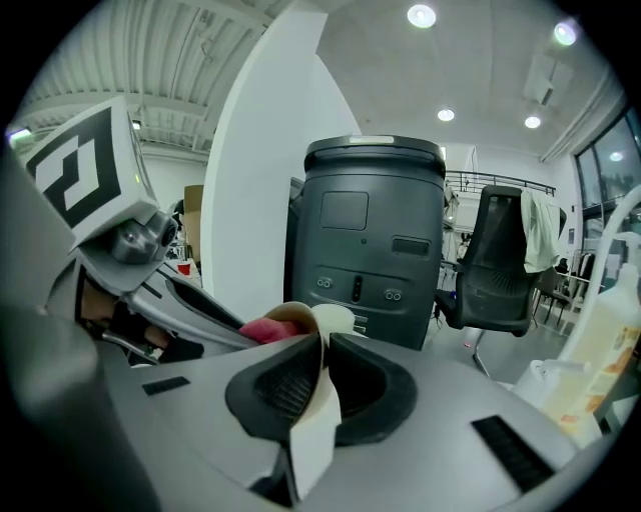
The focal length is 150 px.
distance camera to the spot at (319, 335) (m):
0.109
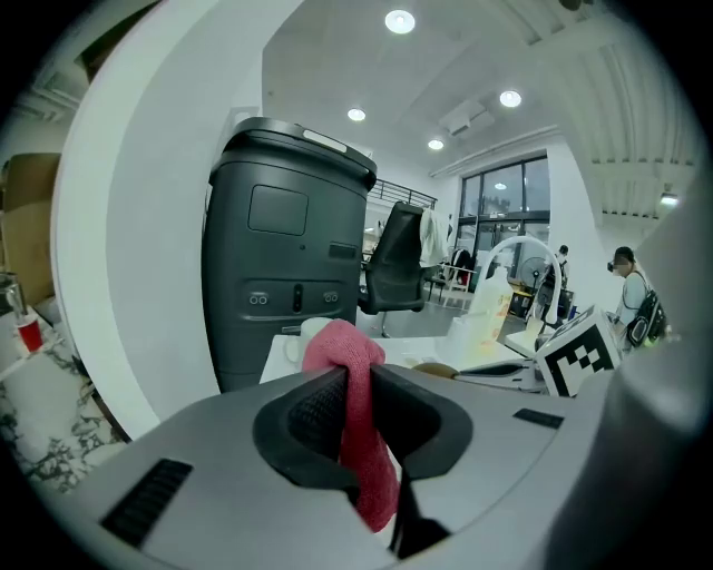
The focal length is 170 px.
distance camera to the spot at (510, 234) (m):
3.988
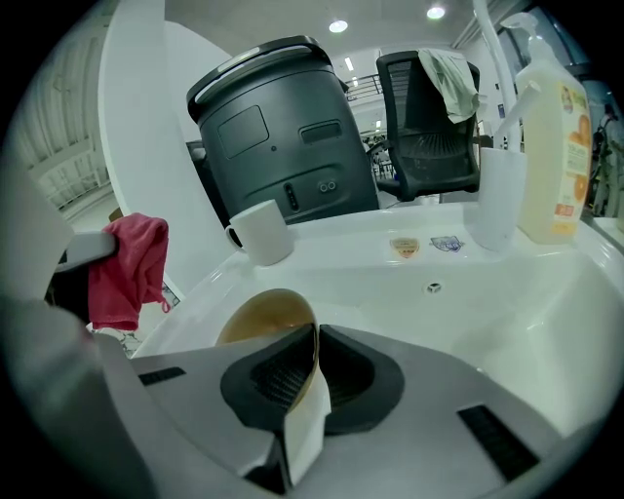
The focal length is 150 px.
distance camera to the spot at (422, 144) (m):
0.491
